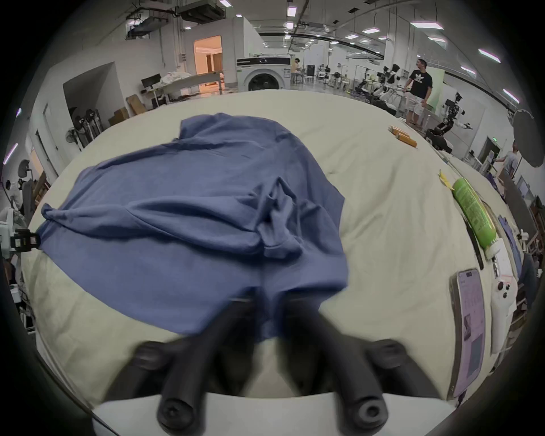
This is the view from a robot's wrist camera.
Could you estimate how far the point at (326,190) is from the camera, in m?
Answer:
0.167 m.
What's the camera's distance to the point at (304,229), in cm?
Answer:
18.6 cm.
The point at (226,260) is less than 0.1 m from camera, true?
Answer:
No.
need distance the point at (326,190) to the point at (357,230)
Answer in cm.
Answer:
5.4 cm.
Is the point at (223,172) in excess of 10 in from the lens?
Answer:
No.
